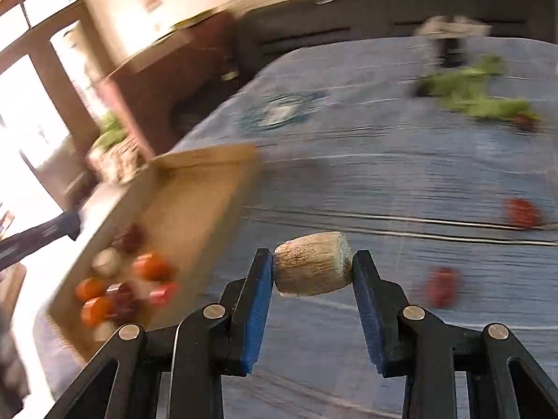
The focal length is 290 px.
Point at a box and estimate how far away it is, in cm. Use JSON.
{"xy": [201, 182], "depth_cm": 37.1}
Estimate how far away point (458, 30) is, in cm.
76.0
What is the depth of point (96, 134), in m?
2.623
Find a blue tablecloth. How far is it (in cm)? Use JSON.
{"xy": [407, 177], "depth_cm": 27.2}
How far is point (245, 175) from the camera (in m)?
0.302
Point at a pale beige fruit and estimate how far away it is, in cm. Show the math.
Location: (314, 270)
Endpoints: (308, 234), (318, 294)
Size in the image = sqrt((318 - 308)**2 + (294 - 234)**2) = 61 px
Real size ~ 2.6 cm
Distance = focal length * real size / size in the image = 290 * 2.6 / 61 = 12.4 cm
